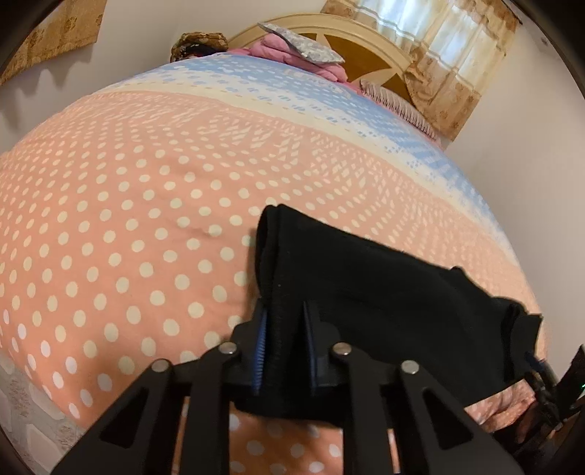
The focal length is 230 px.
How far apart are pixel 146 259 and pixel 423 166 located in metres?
0.658

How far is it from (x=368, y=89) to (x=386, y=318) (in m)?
1.634

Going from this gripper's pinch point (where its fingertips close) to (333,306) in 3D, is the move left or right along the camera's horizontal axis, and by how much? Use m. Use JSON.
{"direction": "right", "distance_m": 0.031}

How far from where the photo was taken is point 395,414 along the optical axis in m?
0.054

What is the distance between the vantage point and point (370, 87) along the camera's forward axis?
1.199 m

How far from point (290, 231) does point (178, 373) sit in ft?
0.353

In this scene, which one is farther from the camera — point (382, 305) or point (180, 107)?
point (180, 107)

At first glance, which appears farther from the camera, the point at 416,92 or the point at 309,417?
the point at 416,92

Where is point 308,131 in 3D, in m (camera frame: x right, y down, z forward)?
(0.036, -0.189, 0.321)

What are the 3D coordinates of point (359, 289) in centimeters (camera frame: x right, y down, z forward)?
(5.2, 2.8, 15.0)

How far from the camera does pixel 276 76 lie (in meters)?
0.593

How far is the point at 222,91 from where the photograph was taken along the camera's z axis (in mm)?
338

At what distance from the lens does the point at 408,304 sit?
0.156 metres

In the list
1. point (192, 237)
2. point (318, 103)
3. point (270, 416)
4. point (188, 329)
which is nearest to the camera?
point (270, 416)

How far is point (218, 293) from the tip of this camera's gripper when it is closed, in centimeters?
4.0

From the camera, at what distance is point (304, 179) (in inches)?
8.91

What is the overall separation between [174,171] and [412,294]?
0.222 m

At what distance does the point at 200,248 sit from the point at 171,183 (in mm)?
66

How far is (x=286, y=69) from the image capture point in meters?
0.771

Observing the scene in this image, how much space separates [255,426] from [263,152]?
24.7cm

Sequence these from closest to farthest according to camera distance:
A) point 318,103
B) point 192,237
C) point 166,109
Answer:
point 192,237, point 166,109, point 318,103

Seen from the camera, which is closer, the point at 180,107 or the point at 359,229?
the point at 359,229

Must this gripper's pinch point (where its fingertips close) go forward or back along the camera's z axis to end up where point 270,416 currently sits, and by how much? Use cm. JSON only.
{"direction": "back", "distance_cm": 4.1}

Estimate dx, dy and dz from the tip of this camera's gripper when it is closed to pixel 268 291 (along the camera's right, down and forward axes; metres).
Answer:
(-0.009, -0.013, -0.015)

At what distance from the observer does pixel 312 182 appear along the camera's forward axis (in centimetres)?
22.9

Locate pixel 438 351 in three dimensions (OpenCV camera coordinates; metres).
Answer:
(0.130, 0.086, 0.143)

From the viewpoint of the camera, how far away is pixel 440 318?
159 millimetres
